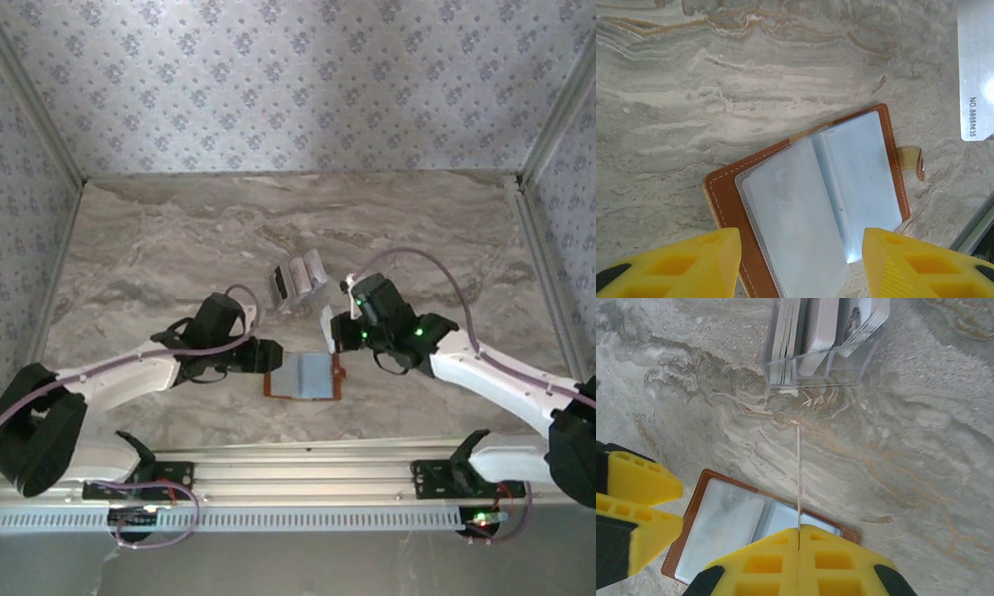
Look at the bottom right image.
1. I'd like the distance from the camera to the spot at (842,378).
Somewhere near 21.3 centimetres.
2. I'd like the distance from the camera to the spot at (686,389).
Somewhere near 30.1 centimetres.
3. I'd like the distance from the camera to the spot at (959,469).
Somewhere near 18.0 centimetres.
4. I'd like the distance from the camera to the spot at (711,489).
Somewhere near 22.7 centimetres.
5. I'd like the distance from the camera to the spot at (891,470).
Somewhere near 19.7 centimetres.
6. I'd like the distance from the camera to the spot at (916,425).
Somewhere near 19.8 centimetres.
